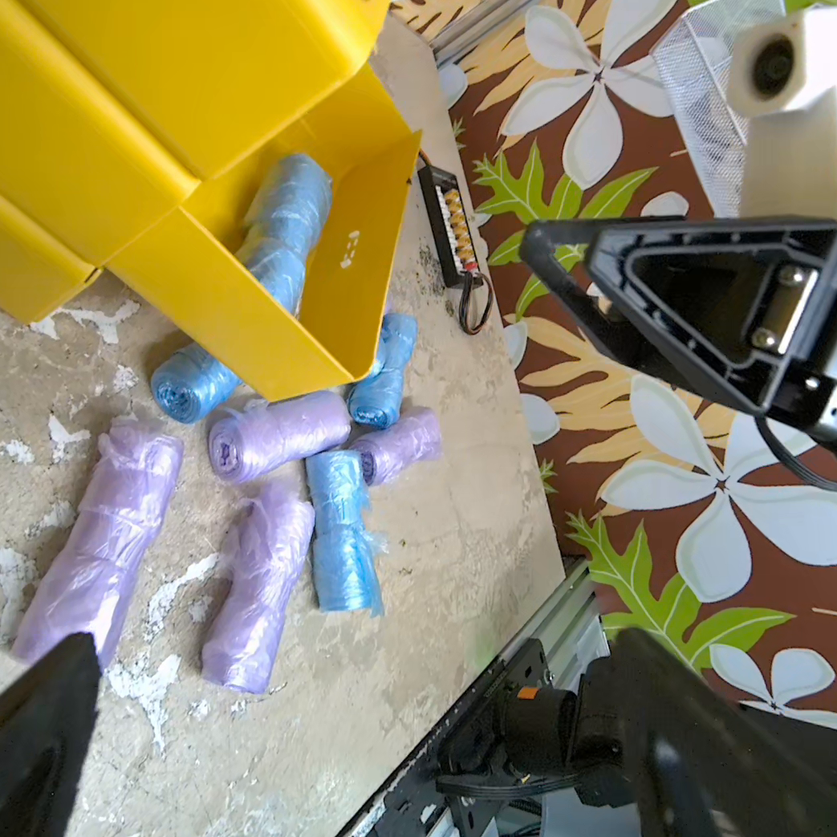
How much left-right adjustment before the fingers are lined up with the lilac roll at [279, 516]? I need it in centimetres. Round it. Format: JSON Use signs: + is right.

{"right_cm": -5}

If we only count the gripper's forward direction, how far is the lilac roll at [279, 516] from the fingertips? I need it in centimetres. Round it. Format: JSON

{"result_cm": 18}

For alignment with the blue roll at [375, 396], is a left correction of the hand required? Format: JSON

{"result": false}

Question for the scene: gripper goes 55 cm ahead in its facing direction — is the blue roll at [375, 396] still beyond it? Format: JSON

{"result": false}

